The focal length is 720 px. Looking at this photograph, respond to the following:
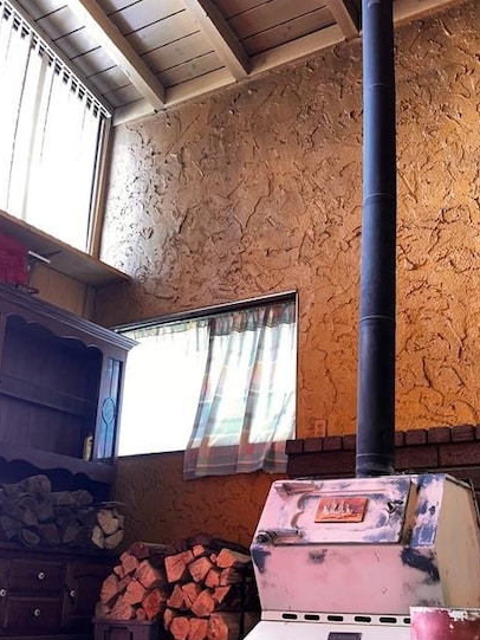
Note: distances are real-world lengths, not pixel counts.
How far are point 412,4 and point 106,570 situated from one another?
3.26m

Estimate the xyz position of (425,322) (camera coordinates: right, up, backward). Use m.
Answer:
(0.84, -0.01, -3.22)

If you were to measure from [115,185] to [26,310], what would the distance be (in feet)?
4.55

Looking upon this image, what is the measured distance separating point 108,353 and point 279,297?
1.00 m

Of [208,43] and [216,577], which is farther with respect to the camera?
[208,43]

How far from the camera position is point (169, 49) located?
14.5ft

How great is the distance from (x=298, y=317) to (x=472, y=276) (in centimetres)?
88

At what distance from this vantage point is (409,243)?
3.39m

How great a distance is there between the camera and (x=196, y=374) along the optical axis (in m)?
3.96

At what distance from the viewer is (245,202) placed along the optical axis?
4.03 metres

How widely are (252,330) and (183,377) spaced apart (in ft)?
1.60

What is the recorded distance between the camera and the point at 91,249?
14.7 feet

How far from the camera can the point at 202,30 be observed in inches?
163

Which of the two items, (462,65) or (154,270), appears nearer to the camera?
(462,65)

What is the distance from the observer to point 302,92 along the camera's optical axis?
4.07 m

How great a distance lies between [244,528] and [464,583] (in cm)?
140

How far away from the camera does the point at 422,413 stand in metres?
3.09

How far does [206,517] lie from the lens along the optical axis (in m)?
3.54

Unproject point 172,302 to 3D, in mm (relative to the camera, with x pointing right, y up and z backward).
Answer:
(-377, 98, -4103)

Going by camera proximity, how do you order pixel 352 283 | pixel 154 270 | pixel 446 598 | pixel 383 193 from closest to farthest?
pixel 446 598 → pixel 383 193 → pixel 352 283 → pixel 154 270

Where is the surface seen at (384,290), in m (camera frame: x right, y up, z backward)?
(0.55, 0.11, -2.71)

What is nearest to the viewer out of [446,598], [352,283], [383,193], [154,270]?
[446,598]

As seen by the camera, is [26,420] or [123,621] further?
[26,420]
